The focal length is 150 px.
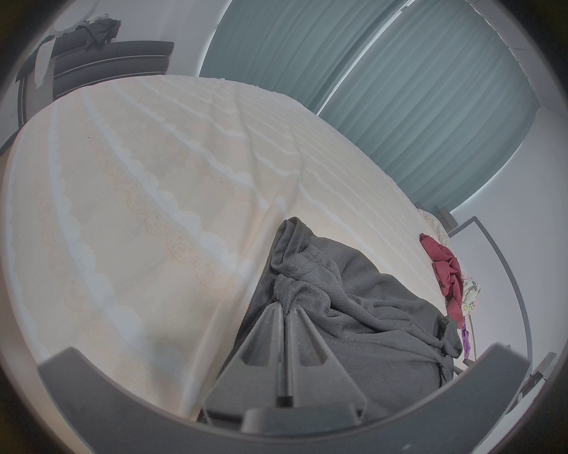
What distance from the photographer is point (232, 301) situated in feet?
0.301

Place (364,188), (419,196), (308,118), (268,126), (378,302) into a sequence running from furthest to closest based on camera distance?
(419,196)
(308,118)
(364,188)
(268,126)
(378,302)

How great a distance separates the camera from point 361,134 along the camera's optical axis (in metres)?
1.214

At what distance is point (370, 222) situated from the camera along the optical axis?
28.8cm

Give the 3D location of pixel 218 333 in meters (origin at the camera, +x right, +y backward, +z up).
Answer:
(-0.039, -0.077, -0.064)

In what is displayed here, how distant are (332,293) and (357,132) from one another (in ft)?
5.248

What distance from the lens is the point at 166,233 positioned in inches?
3.72

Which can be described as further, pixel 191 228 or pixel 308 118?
pixel 308 118

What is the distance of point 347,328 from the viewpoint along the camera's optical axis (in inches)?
4.41

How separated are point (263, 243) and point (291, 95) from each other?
1.710 metres

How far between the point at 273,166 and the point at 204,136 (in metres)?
0.109

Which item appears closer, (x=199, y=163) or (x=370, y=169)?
(x=199, y=163)

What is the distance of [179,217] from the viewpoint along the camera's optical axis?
0.106 meters

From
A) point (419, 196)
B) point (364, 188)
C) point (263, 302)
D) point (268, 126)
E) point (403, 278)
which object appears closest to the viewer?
point (263, 302)

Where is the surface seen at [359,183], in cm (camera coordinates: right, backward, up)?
(22.1, -40.9, 12.8)

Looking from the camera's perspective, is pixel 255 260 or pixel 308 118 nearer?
pixel 255 260

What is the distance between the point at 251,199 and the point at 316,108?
1.579 m

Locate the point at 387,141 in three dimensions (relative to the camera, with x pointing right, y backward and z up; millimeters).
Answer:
(984, -1157, 812)

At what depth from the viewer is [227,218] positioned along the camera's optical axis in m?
0.128

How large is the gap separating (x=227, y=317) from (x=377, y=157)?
5.600 ft

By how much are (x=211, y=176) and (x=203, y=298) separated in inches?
4.68

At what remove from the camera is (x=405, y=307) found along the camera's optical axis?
0.517 feet

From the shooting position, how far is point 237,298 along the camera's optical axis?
0.095 m
